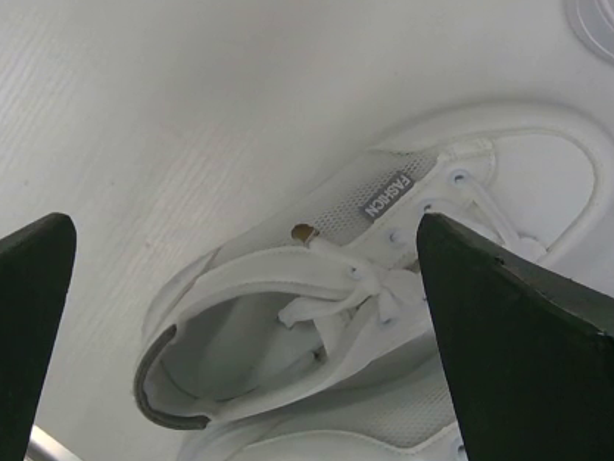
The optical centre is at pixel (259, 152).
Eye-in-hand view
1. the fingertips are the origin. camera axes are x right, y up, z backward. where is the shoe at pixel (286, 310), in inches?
(0.6, -1.7, -3.3)
